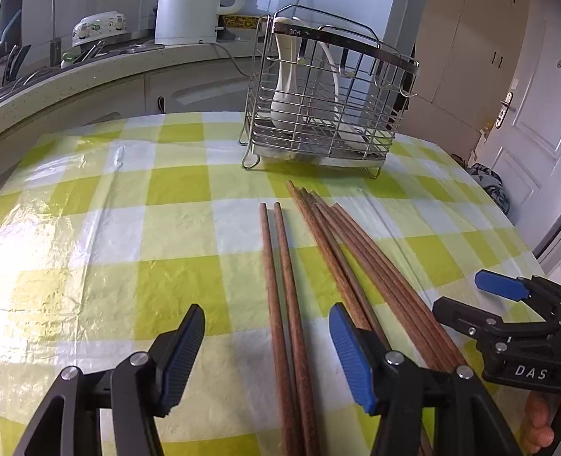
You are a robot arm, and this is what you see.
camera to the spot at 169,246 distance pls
17 cm

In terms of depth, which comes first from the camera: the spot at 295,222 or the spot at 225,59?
the spot at 295,222

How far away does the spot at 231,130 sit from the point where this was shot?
31 cm

